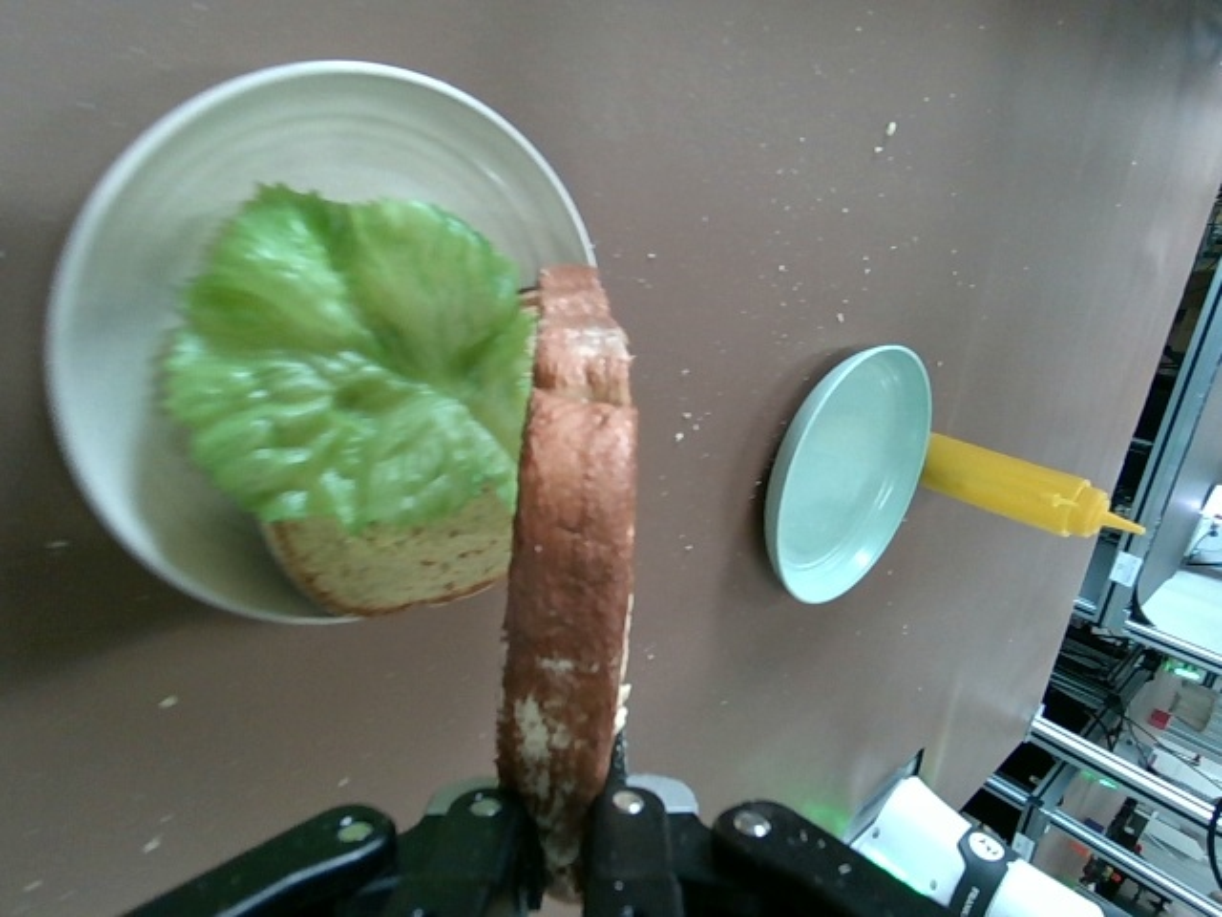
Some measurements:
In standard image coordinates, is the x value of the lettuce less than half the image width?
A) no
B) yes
B
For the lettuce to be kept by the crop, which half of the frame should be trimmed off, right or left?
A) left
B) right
B
